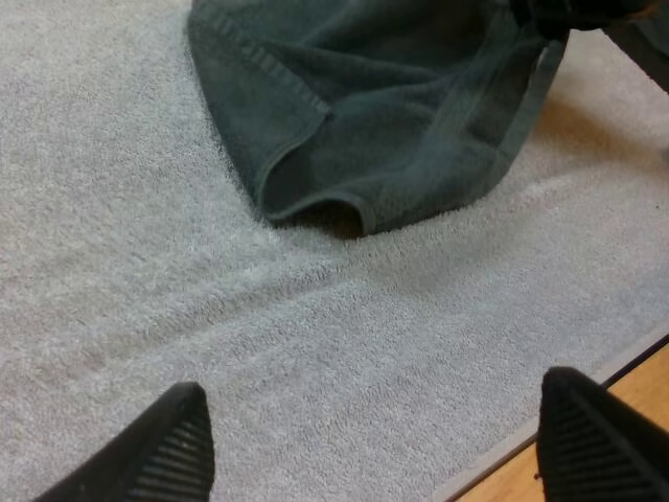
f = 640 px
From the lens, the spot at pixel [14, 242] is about 13.2 in away.
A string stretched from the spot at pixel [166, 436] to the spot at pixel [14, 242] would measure 11.5 in.
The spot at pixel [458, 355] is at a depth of 14.8 in.
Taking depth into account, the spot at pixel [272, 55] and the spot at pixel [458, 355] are 9.9 in apart.
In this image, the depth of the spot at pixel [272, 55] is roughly 18.2 in.
